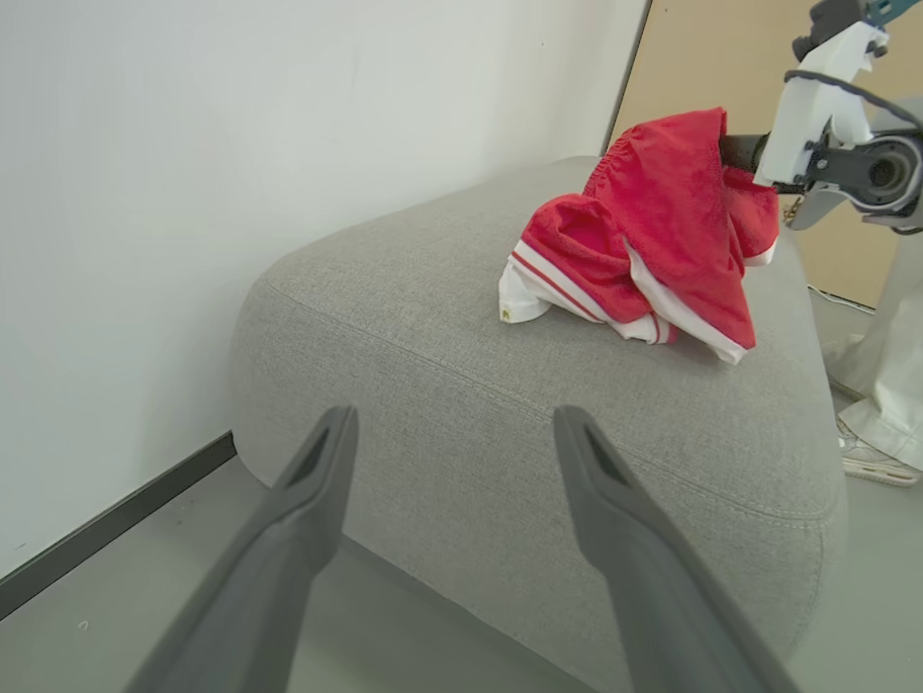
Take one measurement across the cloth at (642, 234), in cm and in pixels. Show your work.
Physical span ≈ 15.6 cm
Opposite edges: (624, 335), (663, 118)
Apparent span = √((663 - 624)² + (335 - 118)²) = 220 px
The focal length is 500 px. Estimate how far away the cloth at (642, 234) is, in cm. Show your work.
Distance from the camera = focal length · physical span / apparent span = 500 · 15.6 / 220 = 35.5 cm
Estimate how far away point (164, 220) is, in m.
0.453
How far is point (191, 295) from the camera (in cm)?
51.5
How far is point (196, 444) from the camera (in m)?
0.611
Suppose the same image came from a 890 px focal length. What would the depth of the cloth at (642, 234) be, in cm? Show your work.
Distance from the camera = focal length · physical span / apparent span = 890 · 15.6 / 220 = 63.1 cm
